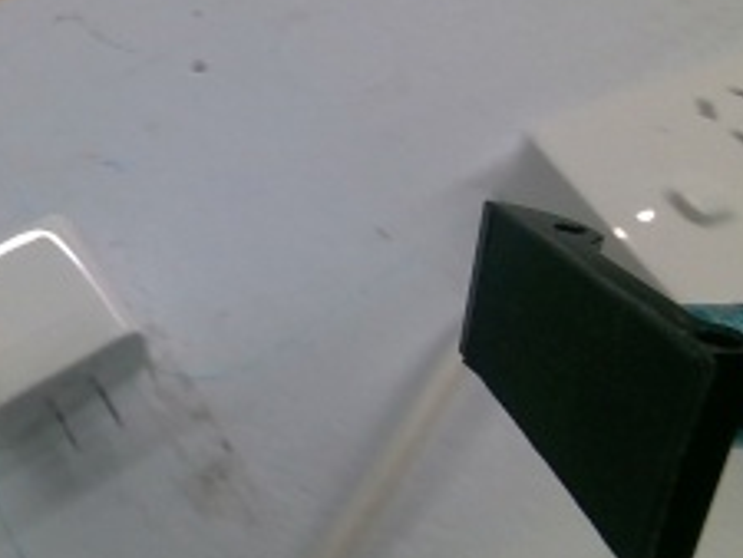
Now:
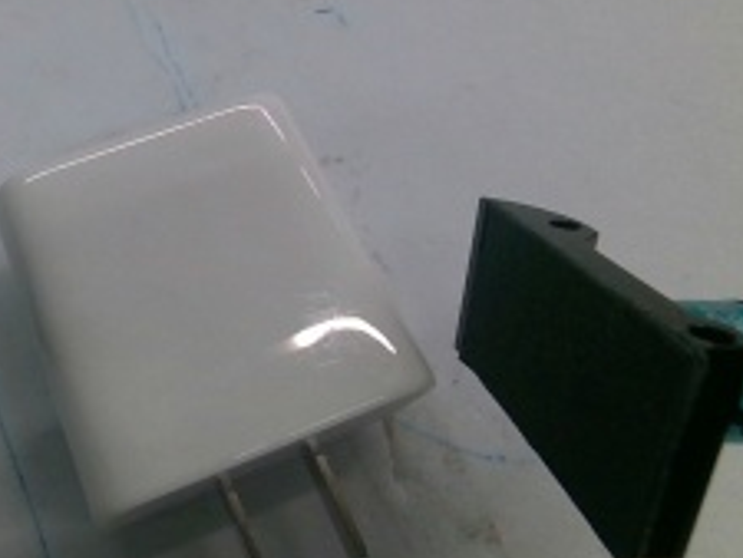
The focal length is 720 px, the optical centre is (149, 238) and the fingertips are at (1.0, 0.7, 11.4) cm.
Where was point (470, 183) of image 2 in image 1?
[190, 241]
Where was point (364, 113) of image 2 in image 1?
[132, 215]
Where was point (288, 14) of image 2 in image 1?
[89, 168]
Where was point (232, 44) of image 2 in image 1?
[58, 191]
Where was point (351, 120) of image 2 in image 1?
[125, 220]
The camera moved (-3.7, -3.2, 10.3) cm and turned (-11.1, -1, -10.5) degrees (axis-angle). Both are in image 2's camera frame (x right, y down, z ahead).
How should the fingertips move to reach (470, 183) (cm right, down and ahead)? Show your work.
Same point in image 1: (190, 241)
Lens distortion: small
With the camera's turn undone = (190, 241) rotated by (11.1, 1, 10.5) degrees = (215, 109)
Parallax in x = 215 - 470 = -255 px
Pixels from centre = 215 - 149 = 66 px
Depth = (focal length × move right - pixels from centre × move ahead) / parallax = (720 × (-3.7) - 66 × 10.3) / (-255) = (-2664 - 679.8) / (-255) = -3343.8 / (-255) = 13.1 cm
Right of the camera = (x - centre x) × depth / focal length = (470 - 149) × 13.1 / 720 = 5.8 cm
Down from the camera = (y - centre y) × depth / focal length = (183 - 238) × 13.1 / 720 = -1.0 cm
Offset = (right, down, depth) - fingertips = (5.8, -1.0, 13.1) - (1.0, 0.7, 11.4) = (4.8, -1.7, 1.7) cm
Between the fingers? no
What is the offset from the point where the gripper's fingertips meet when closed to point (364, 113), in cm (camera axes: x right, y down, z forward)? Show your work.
Same point in image 1: (132, 215)
Lens distortion: small
With the camera's turn undone = (132, 215) rotated by (11.1, 1, 10.5) degrees = (162, 72)
Parallax in x = 162 - 364 = -202 px
Pixels from centre = 162 - 149 = 13 px
Depth = (focal length × move right - pixels from centre × move ahead) / parallax = (720 × (-3.7) - 13 × 10.3) / (-202) = (-2664 - 133.9) / (-202) = -2797.9 / (-202) = 13.9 cm
Right of the camera = (x - centre x) × depth / focal length = (364 - 149) × 13.9 / 720 = 4.2 cm
Down from the camera = (y - centre y) × depth / focal length = (113 - 238) × 13.9 / 720 = -2.4 cm
Offset = (right, down, depth) - fingertips = (4.2, -2.4, 13.9) - (1.0, 0.7, 11.4) = (3.2, -3.1, 2.5) cm
Between the fingers? no
